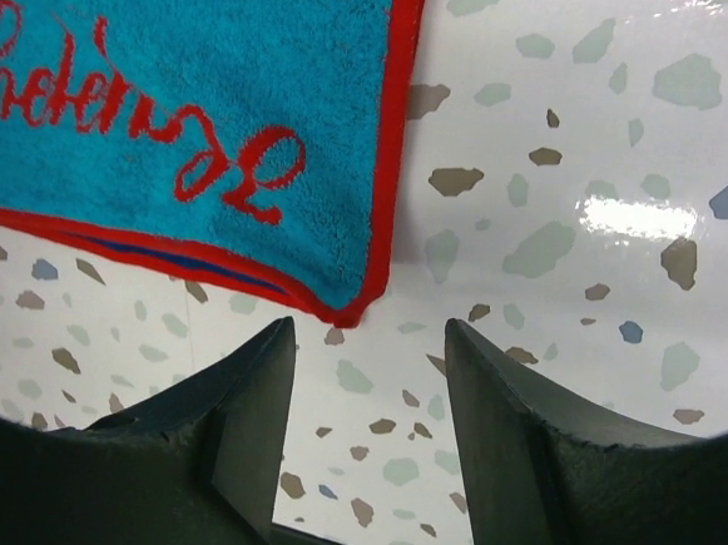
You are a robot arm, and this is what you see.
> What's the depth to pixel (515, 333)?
19.5 cm
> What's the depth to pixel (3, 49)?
20.4 cm
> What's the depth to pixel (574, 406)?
8.1 cm
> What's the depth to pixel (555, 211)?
17.1 cm
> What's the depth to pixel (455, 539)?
25.0 cm
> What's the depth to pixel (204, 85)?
18.2 cm
